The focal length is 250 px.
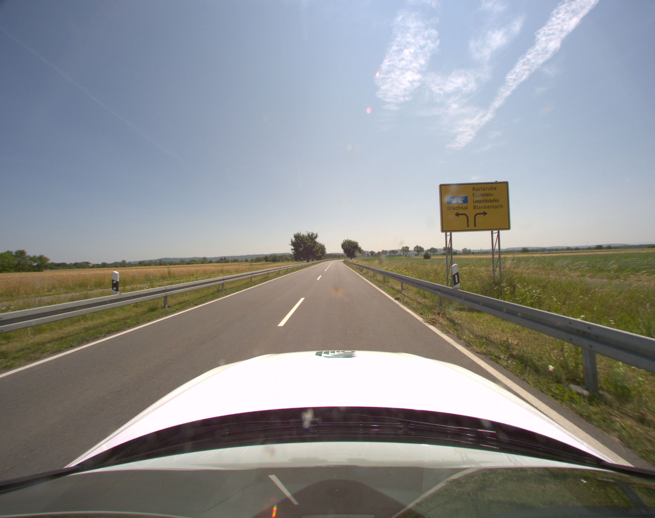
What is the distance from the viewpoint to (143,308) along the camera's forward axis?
8.21 m

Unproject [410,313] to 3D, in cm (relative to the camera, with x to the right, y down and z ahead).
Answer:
(211, 149, 658)

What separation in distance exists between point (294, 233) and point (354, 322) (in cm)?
6866

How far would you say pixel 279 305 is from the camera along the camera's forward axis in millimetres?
8024

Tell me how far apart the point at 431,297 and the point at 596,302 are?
4.16m

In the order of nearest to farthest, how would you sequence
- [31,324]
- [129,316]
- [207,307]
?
[31,324] < [129,316] < [207,307]

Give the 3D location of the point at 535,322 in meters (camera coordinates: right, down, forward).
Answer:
(2.84, 0.90, 3.43)

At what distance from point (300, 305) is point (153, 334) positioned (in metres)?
3.89

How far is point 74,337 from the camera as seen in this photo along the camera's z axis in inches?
192

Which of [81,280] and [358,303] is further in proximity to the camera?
[81,280]

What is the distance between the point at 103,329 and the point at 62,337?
0.61 metres

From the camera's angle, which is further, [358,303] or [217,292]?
[217,292]

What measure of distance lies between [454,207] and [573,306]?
4.67 metres

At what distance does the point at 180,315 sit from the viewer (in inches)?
275

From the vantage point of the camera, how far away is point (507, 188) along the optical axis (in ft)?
29.1

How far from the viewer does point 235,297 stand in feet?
32.7

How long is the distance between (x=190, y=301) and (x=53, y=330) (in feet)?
10.9

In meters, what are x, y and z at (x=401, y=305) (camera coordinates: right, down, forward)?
(2.17, 1.49, 7.71)

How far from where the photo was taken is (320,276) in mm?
20576

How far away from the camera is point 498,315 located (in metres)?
4.16

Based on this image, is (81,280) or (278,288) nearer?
(278,288)

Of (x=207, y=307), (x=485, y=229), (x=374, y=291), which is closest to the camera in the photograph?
(x=207, y=307)

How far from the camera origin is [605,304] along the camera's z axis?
504cm
